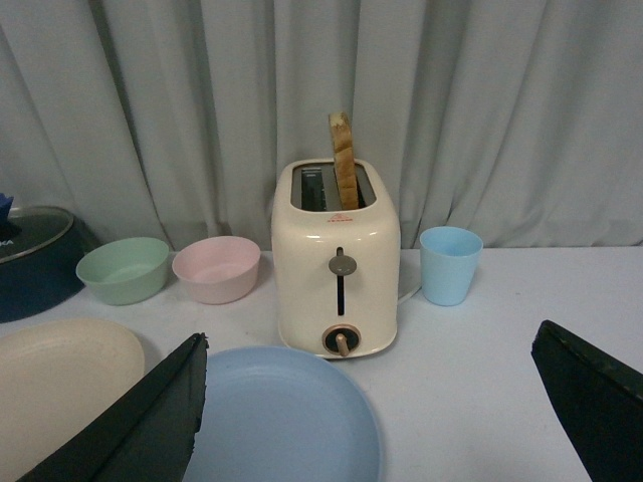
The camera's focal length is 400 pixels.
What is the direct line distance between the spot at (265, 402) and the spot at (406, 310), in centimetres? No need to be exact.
21 cm

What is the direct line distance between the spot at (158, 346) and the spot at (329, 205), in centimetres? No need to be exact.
26 cm

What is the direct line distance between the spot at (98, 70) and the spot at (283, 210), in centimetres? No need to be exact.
30 cm

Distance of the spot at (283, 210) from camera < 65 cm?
Yes

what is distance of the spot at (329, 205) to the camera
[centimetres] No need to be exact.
41 cm

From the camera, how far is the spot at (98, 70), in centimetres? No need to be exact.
47 cm

